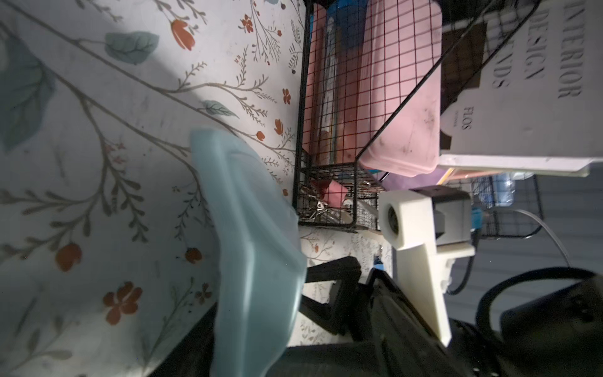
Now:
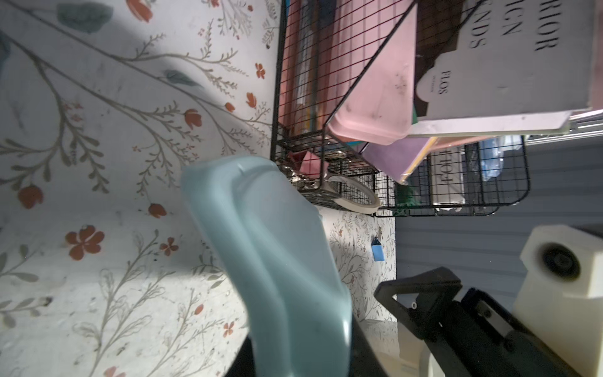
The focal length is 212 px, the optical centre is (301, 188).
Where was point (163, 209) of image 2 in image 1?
[198, 253]
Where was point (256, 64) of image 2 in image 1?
[283, 90]
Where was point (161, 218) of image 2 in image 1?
[196, 263]
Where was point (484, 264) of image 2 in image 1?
[477, 282]
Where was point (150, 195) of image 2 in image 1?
[187, 239]
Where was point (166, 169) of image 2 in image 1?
[203, 208]
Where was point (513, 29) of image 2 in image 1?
[536, 73]
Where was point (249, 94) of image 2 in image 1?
[277, 121]
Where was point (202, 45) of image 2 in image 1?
[238, 73]
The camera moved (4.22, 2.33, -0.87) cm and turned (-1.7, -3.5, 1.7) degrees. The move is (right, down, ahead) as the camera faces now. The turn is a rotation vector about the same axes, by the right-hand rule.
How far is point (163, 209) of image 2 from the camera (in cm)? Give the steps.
Same point in image 1: (198, 253)
Lens distortion: small
With the camera's turn undone = (198, 253) rotated by (1.7, 3.5, -1.7) degrees = (216, 247)
Parallax in x = 216 - 163 = 53 px
Pixels from centre = 216 - 301 = -85 px
Depth = (focal length * move right - pixels from centre * move ahead) / parallax = (212 * 4.22 - (-85) * (-0.87)) / 53 = (894.64 - 73.95) / 53 = 820.69 / 53 = 15.5 cm
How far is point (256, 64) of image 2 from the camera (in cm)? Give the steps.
Same point in image 1: (283, 90)
Lens distortion: small, but non-square pixels can throw off triangulation
Depth by eye ~ 23.9 cm
